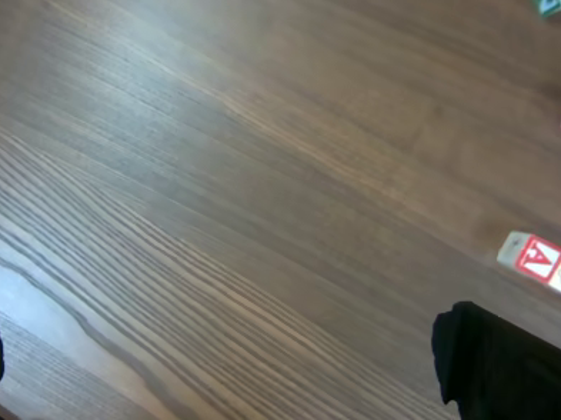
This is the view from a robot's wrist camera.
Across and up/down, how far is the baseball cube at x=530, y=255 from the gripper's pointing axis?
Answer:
0.242 metres right / 0.153 metres down.
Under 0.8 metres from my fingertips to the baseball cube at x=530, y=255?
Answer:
Yes.
